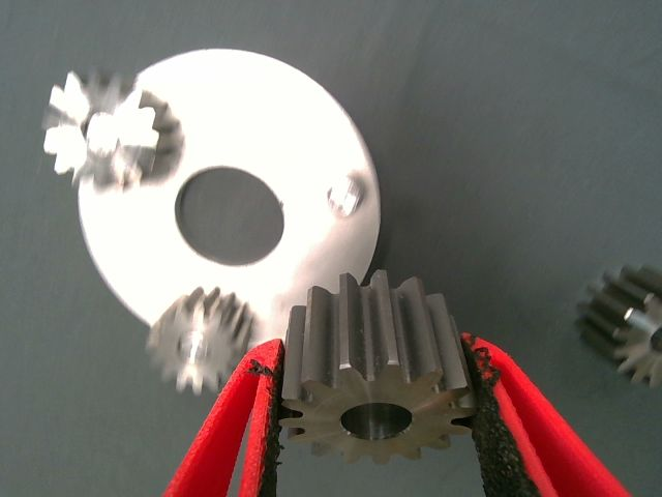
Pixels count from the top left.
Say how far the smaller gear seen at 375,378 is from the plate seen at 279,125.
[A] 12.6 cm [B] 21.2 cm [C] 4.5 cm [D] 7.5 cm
A
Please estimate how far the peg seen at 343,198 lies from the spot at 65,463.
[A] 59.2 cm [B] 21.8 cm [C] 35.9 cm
B
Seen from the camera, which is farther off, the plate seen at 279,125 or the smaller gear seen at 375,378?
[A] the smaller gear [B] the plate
B
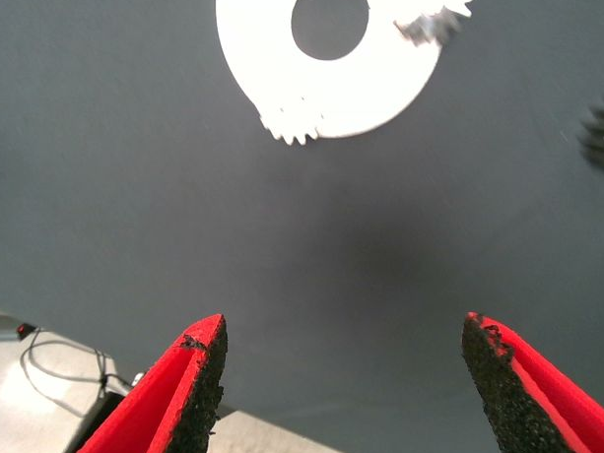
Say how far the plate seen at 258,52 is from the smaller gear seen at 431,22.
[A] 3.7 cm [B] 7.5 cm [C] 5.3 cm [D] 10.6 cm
D
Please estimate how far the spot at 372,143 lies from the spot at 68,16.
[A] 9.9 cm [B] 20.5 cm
B
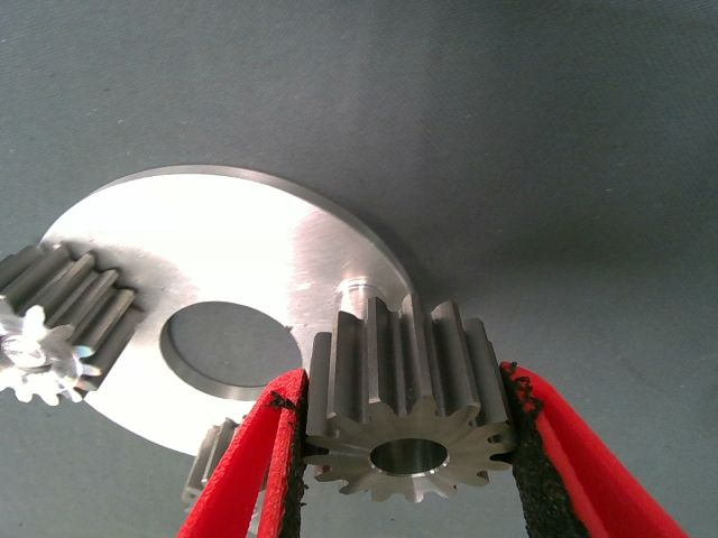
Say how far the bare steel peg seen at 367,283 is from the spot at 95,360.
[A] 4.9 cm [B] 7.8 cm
B
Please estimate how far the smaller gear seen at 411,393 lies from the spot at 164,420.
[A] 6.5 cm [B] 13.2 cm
B
